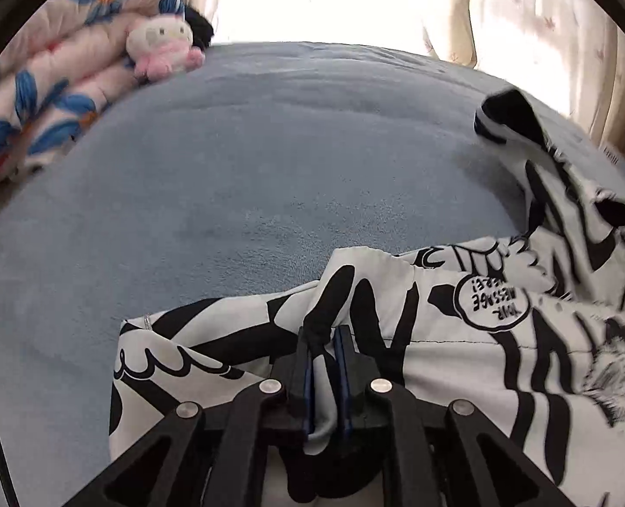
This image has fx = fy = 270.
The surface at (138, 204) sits 19 cm from the camera.
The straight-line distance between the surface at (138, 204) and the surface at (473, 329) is 26 cm.
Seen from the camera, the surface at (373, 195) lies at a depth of 20 cm.
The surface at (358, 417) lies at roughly 7 cm from the camera.
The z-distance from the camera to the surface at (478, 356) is 11 cm.
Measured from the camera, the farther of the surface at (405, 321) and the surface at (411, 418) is the surface at (405, 321).
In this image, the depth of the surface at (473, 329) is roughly 12 cm.
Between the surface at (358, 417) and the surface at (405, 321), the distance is 7 cm.
